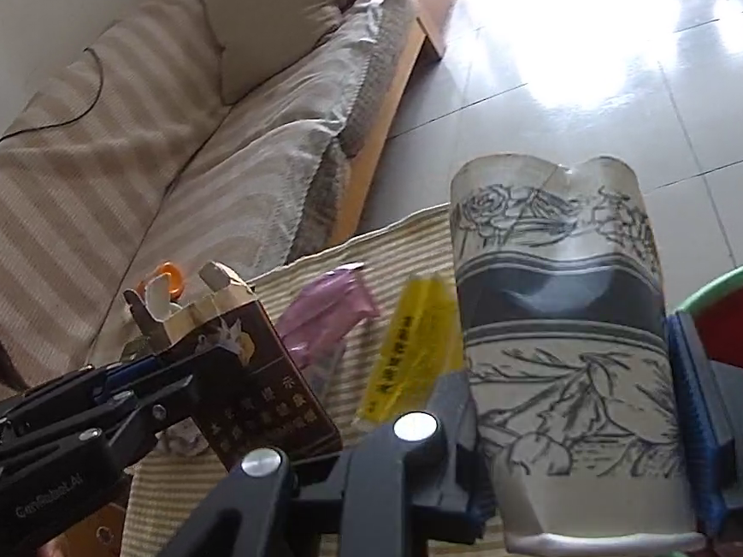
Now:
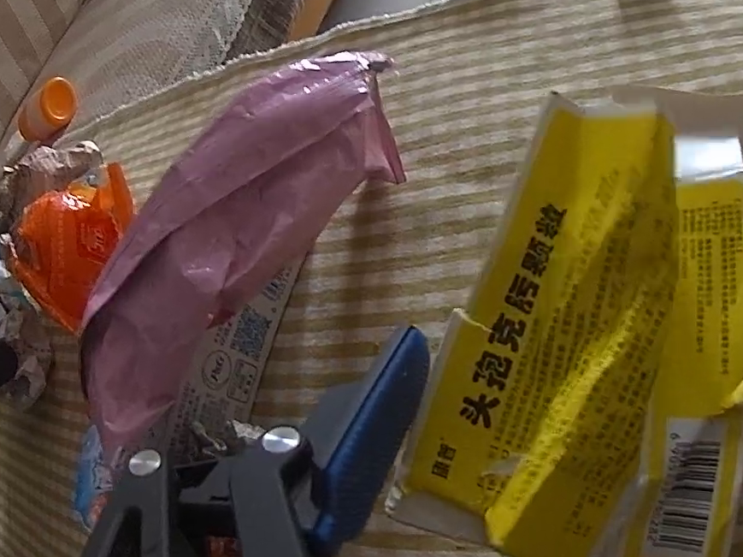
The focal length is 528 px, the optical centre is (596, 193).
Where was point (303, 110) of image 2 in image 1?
[327, 291]
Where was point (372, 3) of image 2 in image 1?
[403, 183]
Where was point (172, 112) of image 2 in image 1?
[266, 290]
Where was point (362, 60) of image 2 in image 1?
[350, 267]
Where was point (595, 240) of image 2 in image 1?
[415, 326]
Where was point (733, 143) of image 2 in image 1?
hidden
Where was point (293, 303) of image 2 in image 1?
[336, 372]
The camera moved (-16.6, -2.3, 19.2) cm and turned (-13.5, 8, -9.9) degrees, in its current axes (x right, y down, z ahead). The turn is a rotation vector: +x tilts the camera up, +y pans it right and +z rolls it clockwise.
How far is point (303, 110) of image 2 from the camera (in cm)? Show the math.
Match in image 1: (327, 291)
Lens distortion: too large to triangulate
Depth by eye ≈ 12.6 cm
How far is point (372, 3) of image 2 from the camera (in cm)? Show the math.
Match in image 1: (403, 183)
Lens distortion: too large to triangulate
Depth by eye ≈ 106.1 cm
